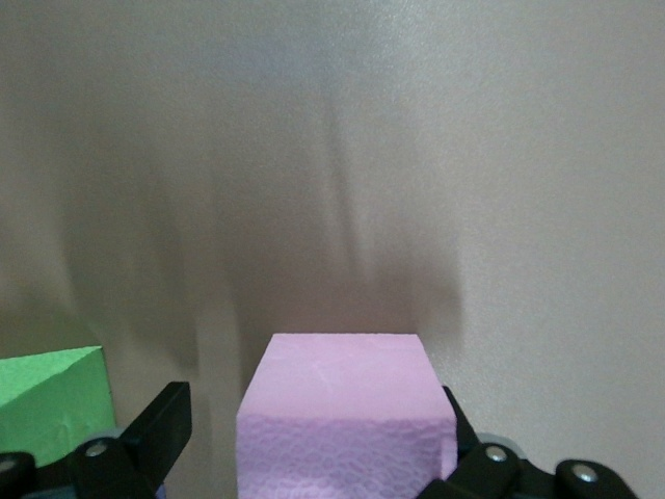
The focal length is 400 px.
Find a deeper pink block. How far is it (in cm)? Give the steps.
Location: (347, 415)
Opposite edges: (237, 416), (454, 416)
Span in pixels = 454 − 237 = 217 px
Actual span ≈ 5.7 cm
Depth = focal length × actual span ÷ span in pixels = 400 × 5.7 ÷ 217 = 10.5 cm
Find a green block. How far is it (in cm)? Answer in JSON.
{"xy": [56, 402], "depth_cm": 14.4}
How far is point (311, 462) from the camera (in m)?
0.105
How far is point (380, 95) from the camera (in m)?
0.155
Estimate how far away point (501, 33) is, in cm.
15.0
